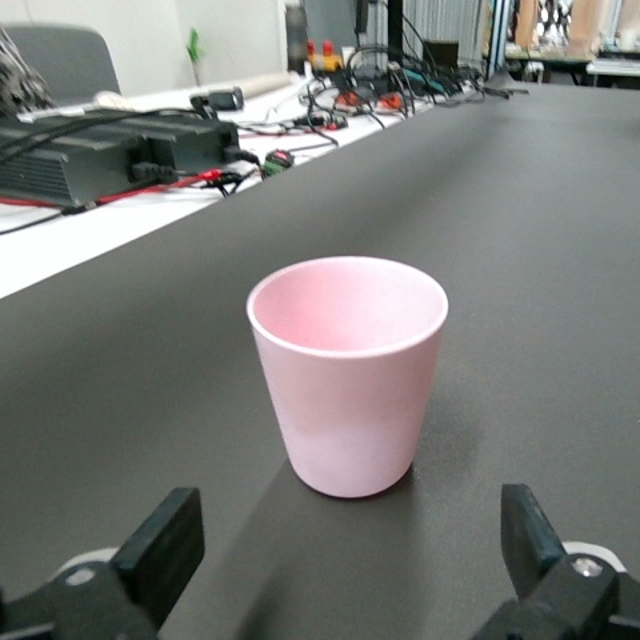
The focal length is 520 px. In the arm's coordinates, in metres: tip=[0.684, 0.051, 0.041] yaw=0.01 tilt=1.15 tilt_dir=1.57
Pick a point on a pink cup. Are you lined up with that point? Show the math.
Pink cup: pixel (346, 327)
Going straight down, the gripper lands at: (358, 591)
Offset right in the image ≈ -0.007 m
Offset up in the image ≈ 0.091 m
Image right, in the arm's axes = (cos(yaw), sin(yaw)) = (cos(0.01), sin(0.01)) = (1.000, 0.010)
Image up, in the arm's axes = (-sin(yaw), cos(yaw)) = (-0.010, 1.000)
Move = offset right × image right + offset up × image up = -0.007 × (1.000, 0.010) + 0.091 × (-0.010, 1.000) = (-0.008, 0.091) m
New position = tip + move = (0.684, 0.051) + (-0.008, 0.091) = (0.676, 0.142) m
Distance to move = √((-0.008)² + 0.091²) = 0.091 m
Lined up (within 0.02 m)? 0.091 ≥ 0.02, so no
